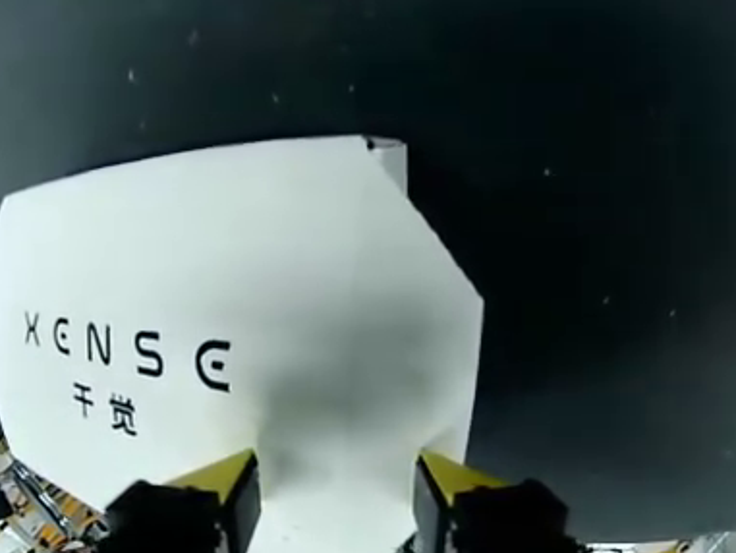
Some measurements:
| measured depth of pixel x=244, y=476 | 9 centimeters |
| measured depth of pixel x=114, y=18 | 14 centimeters |
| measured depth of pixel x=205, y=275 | 12 centimeters |
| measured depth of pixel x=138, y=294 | 12 centimeters |
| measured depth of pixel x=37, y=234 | 14 centimeters |
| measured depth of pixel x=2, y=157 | 19 centimeters |
